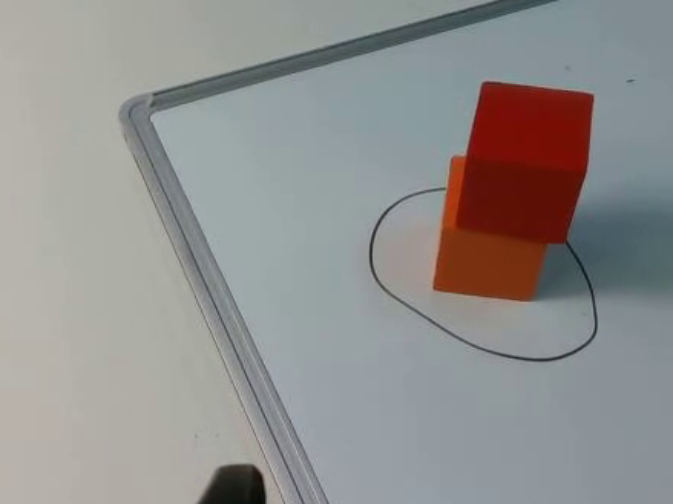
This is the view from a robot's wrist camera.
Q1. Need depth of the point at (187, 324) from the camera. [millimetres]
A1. 471

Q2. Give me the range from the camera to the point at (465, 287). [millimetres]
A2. 474

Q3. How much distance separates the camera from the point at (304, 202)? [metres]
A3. 0.523

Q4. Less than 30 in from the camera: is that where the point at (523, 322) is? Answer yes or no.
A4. Yes

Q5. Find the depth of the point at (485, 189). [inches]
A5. 16.3

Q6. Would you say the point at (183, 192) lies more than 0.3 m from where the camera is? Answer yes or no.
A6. Yes

